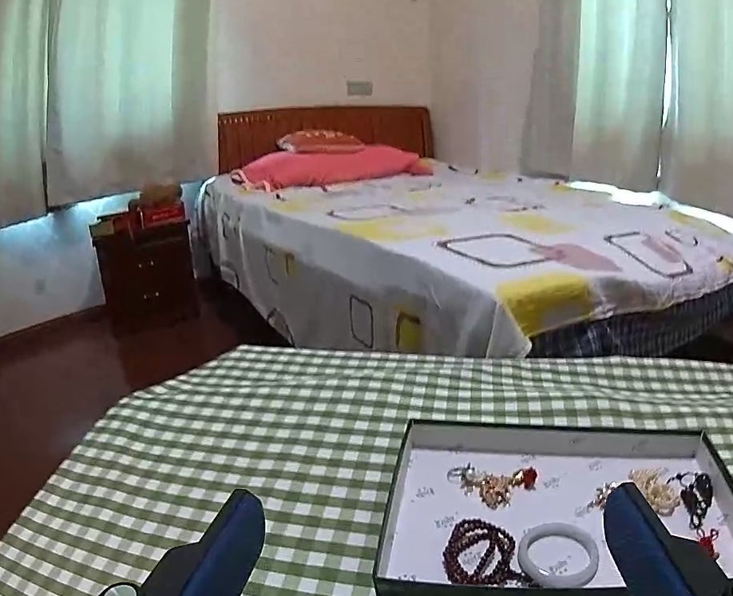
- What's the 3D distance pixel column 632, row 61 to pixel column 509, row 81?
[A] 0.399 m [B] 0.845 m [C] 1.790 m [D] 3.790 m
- [B]
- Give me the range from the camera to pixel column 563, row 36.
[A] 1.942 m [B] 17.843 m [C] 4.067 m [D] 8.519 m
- [A]
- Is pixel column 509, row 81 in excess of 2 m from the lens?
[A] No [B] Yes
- [B]
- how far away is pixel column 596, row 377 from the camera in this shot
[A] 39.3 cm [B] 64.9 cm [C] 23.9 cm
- [B]
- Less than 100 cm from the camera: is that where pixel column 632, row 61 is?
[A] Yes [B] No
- [B]
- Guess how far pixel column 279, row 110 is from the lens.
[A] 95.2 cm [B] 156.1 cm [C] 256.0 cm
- [C]
